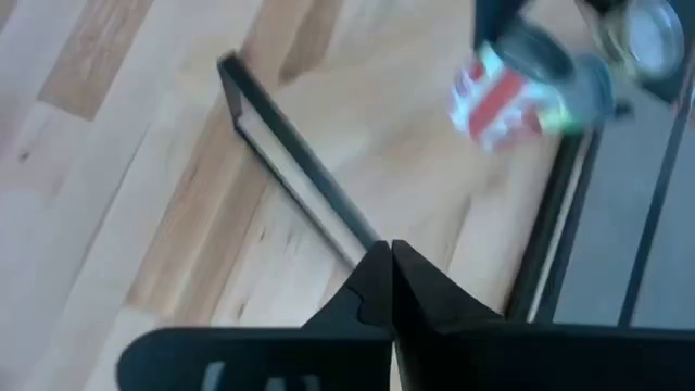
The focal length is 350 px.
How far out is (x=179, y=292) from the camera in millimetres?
333

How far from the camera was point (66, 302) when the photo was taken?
1.009ft

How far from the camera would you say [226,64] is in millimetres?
180

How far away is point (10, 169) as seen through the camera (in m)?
0.30

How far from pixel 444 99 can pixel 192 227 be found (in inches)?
11.22

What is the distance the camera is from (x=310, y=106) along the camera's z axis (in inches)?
12.85

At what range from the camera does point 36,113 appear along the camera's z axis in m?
0.30

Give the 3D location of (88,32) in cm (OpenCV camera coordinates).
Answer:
(-24.3, -15.2, 31.7)

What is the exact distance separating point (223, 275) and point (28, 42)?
0.27m

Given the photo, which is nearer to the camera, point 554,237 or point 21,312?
point 21,312

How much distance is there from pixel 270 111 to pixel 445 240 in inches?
11.40

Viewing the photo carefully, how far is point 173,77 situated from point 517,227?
16.71 inches

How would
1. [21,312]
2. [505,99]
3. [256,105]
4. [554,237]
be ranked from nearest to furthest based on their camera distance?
[256,105] → [505,99] → [21,312] → [554,237]

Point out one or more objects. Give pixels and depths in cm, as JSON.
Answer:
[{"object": "red-and-white can", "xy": [502, 96], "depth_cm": 21.9}]

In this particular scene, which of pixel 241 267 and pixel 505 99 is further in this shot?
pixel 241 267

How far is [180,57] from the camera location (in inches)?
13.34

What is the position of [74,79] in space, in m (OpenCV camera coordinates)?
(-0.253, -0.107, 0.314)

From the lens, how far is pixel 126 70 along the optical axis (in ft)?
1.07
